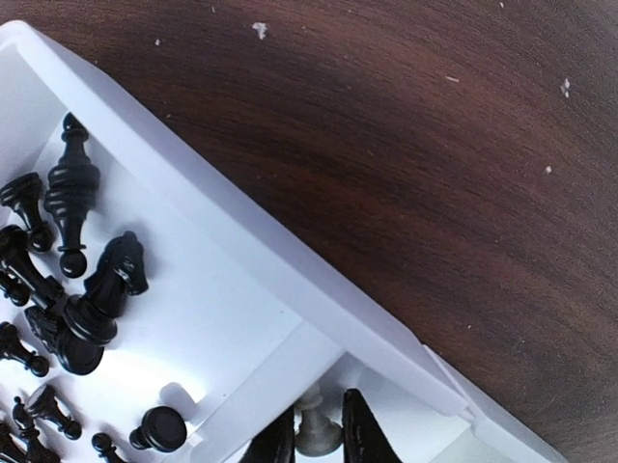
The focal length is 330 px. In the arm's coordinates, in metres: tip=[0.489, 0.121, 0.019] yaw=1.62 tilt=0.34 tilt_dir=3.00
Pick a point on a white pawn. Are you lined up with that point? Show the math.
White pawn: pixel (319, 438)
Where the gripper would land: (318, 404)
Error right in the image ≈ 0.000 m
Error up in the image ≈ -0.007 m
Image right, in the arm's axes = (cos(yaw), sin(yaw)) = (cos(1.62), sin(1.62)) = (-0.049, 0.999)
Image up, in the arm's axes = (-sin(yaw), cos(yaw)) = (-0.999, -0.049)
Move = error right × image right + error up × image up = 0.000 × (-0.049, 0.999) + (-0.007) × (-0.999, -0.049) = (0.007, 0.000) m
New position = tip + move = (0.489, 0.121) + (0.007, 0.000) = (0.496, 0.121) m
Distance to move = √(0.007² + 0.000²) = 0.007 m
Lined up (within 0.02 m)? 0.007 < 0.02, so yes
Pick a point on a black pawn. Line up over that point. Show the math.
Black pawn: pixel (73, 178)
Where the gripper would land: (318, 404)
Error right in the image ≈ -0.064 m
Error up in the image ≈ 0.070 m
Image right, in the arm's axes = (cos(yaw), sin(yaw)) = (cos(1.62), sin(1.62)) = (-0.049, 0.999)
Image up, in the arm's axes = (-sin(yaw), cos(yaw)) = (-0.999, -0.049)
Move = error right × image right + error up × image up = -0.064 × (-0.049, 0.999) + 0.070 × (-0.999, -0.049) = (-0.067, -0.067) m
New position = tip + move = (0.489, 0.121) + (-0.067, -0.067) = (0.422, 0.054) m
Distance to move = √((-0.067)² + (-0.067)²) = 0.095 m
Already lined up (within 0.02 m)? 0.095 ≥ 0.02, so no
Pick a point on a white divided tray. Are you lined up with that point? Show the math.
White divided tray: pixel (245, 318)
Where the gripper would land: (318, 404)
Error right in the image ≈ -0.021 m
Error up in the image ≈ 0.030 m
Image right, in the arm's axes = (cos(yaw), sin(yaw)) = (cos(1.62), sin(1.62)) = (-0.049, 0.999)
Image up, in the arm's axes = (-sin(yaw), cos(yaw)) = (-0.999, -0.049)
Move = error right × image right + error up × image up = -0.021 × (-0.049, 0.999) + 0.030 × (-0.999, -0.049) = (-0.029, -0.022) m
New position = tip + move = (0.489, 0.121) + (-0.029, -0.022) = (0.460, 0.099) m
Distance to move = √((-0.029)² + (-0.022)²) = 0.036 m
Lined up (within 0.02 m)? 0.036 ≥ 0.02, so no
